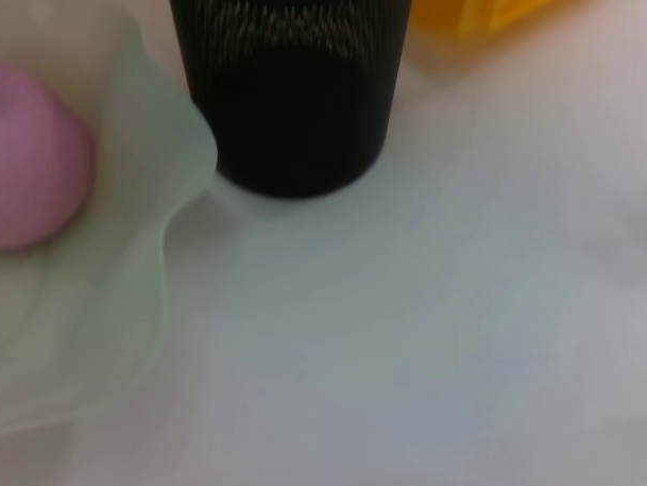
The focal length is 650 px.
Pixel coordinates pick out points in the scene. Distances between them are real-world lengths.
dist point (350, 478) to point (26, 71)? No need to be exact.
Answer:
around 187 mm
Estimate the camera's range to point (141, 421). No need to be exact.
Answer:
around 216 mm
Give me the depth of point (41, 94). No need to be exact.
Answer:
around 220 mm
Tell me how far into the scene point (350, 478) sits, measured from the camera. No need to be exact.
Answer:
around 209 mm
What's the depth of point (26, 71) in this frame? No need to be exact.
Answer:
around 244 mm
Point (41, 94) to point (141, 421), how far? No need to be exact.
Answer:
around 115 mm
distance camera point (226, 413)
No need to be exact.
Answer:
around 218 mm
